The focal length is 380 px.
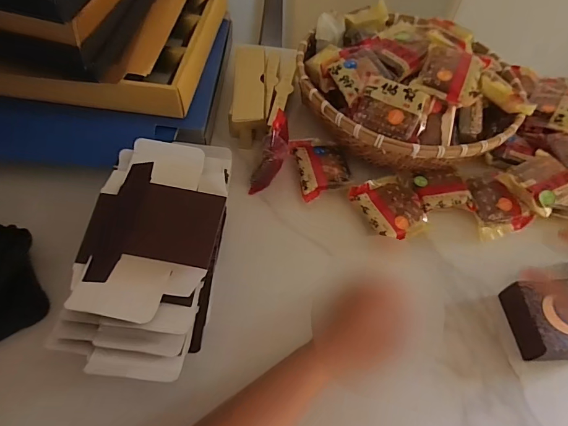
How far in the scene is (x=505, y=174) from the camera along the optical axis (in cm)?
55.8

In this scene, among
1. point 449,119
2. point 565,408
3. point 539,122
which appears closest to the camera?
point 565,408

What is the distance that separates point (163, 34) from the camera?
580 mm

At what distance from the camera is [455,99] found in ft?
1.709

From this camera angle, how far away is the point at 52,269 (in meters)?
0.485

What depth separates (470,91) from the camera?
51.7 cm

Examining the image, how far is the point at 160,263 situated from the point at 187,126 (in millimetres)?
234

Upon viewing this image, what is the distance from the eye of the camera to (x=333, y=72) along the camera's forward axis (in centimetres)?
56.6

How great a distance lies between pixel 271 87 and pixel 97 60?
265mm

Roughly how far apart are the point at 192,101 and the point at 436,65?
0.353m

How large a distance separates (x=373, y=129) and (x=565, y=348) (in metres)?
0.344

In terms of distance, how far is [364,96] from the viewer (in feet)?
1.756

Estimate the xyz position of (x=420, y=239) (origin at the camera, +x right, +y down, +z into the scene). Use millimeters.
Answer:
(195, 37, 548)

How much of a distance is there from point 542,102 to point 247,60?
50.1cm

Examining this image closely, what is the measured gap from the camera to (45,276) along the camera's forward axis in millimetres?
479

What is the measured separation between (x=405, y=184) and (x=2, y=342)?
22.24 inches

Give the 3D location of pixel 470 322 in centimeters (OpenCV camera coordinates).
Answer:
(24.0, 14.0, 49.3)

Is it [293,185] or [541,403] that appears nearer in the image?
[541,403]

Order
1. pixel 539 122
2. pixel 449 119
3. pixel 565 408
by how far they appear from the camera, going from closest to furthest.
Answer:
pixel 565 408 → pixel 449 119 → pixel 539 122

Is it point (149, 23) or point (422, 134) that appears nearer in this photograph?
point (422, 134)

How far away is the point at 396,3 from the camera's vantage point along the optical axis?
40.81 inches

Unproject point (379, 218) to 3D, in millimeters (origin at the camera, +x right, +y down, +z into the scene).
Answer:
(132, 7, 531)

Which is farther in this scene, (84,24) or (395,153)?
(395,153)
